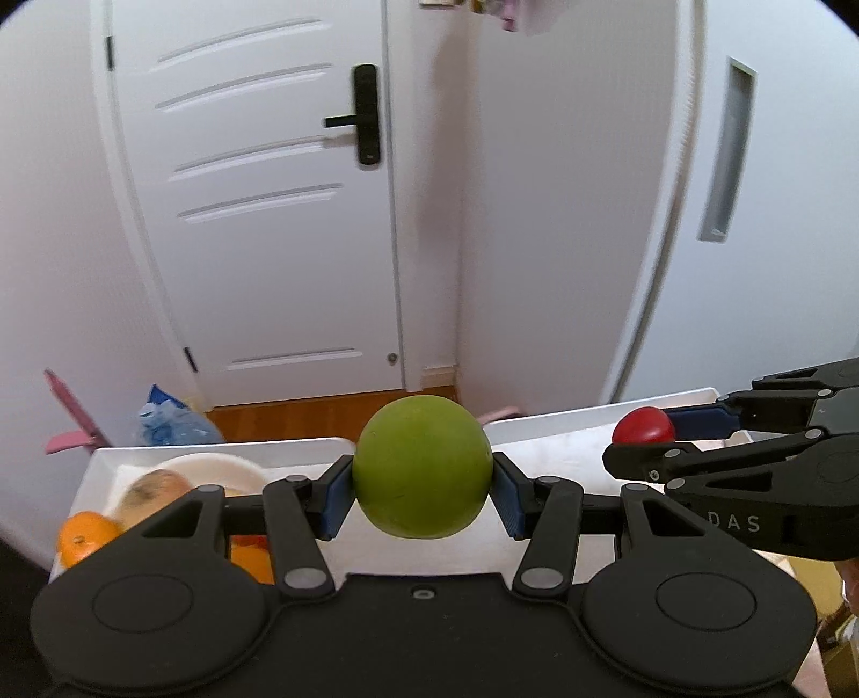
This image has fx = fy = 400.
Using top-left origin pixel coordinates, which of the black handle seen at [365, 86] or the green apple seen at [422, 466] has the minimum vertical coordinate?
the black handle
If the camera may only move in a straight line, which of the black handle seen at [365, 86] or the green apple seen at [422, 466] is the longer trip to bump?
the black handle
